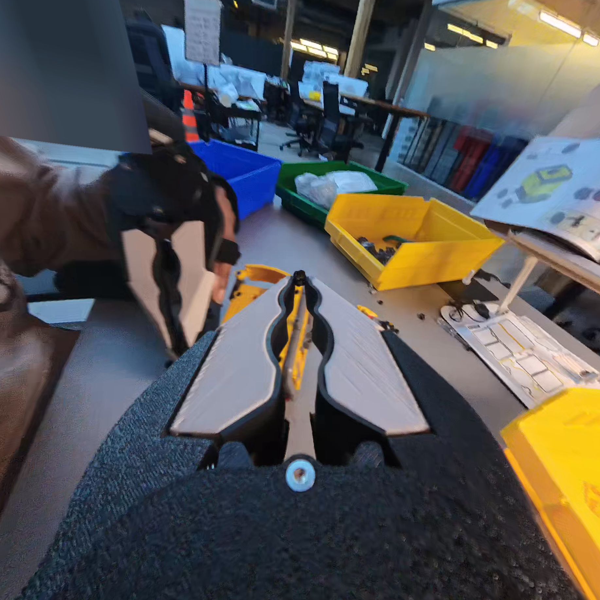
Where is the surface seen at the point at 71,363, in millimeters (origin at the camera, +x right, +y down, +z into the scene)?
(-231, 65, 270)

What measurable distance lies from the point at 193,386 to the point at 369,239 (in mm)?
623

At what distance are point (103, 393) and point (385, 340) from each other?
281 millimetres

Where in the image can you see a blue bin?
(241, 174)

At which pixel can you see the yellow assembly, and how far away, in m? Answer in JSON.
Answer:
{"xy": [248, 289], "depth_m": 0.254}

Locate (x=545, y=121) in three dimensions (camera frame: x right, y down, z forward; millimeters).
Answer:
(3081, -2236, 3291)

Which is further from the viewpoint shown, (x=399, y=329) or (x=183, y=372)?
(x=399, y=329)

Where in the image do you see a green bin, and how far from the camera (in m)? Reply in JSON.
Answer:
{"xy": [332, 184], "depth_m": 0.581}

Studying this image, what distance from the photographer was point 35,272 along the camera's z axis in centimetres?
35.1

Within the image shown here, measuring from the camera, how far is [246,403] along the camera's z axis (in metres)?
0.07

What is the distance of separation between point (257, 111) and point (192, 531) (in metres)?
2.82

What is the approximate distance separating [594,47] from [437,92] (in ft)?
7.44

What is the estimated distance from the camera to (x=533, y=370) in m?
0.36

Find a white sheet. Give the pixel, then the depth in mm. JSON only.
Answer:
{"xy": [520, 354], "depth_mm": 382}

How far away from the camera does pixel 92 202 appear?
0.31 meters

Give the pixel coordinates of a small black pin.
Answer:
(299,274)

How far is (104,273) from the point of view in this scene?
1.171 feet

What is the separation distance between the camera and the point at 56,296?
1.341 ft

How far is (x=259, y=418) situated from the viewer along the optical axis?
0.07 meters

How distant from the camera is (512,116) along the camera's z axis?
3652 millimetres

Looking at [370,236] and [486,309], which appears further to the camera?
[370,236]

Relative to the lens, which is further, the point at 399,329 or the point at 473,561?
the point at 399,329

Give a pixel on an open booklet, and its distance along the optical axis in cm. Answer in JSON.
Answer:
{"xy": [567, 191], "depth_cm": 30.5}
